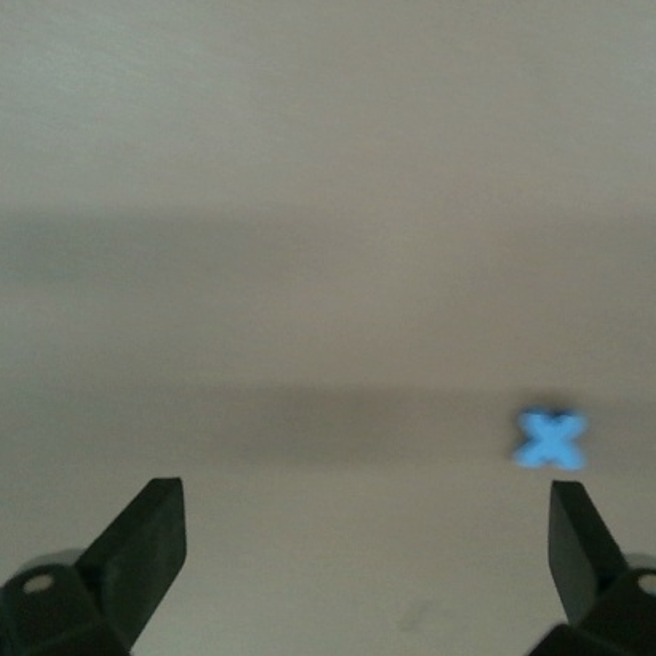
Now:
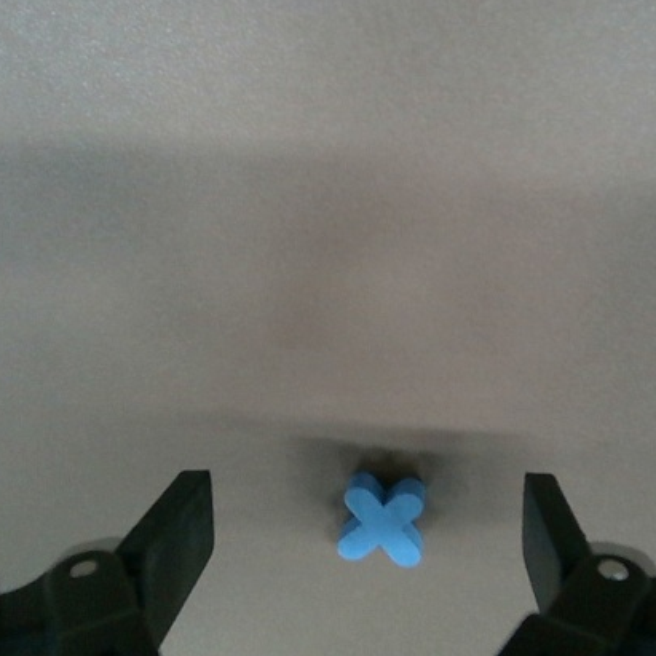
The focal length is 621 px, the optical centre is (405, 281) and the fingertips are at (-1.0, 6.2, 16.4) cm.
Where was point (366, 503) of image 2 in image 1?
[538, 422]
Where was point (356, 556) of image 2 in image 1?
[533, 464]
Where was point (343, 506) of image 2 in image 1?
[517, 429]
